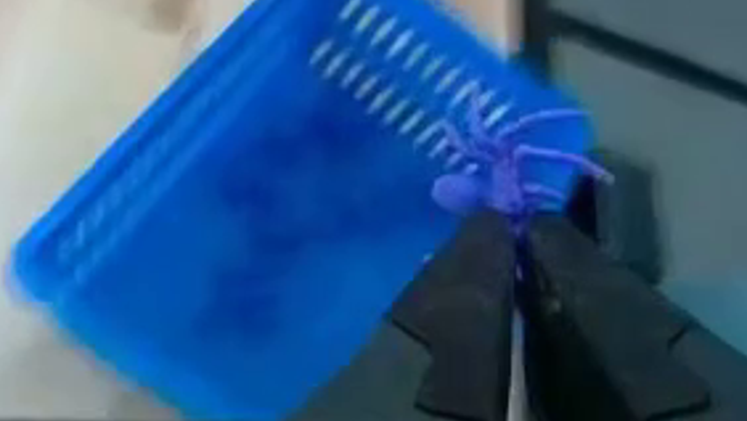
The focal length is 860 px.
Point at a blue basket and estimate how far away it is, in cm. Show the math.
Pixel: (226, 255)
Endpoints: (124, 371), (439, 6)
Apparent size = sqrt((439 - 124)**2 + (371 - 6)**2) = 482 px
Actual size ~ 14.8 cm
Distance = focal length * actual size / apparent size = 860 * 14.8 / 482 = 26.4 cm
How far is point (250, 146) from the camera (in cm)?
29.7
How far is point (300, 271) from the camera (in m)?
0.28
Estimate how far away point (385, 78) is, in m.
0.31
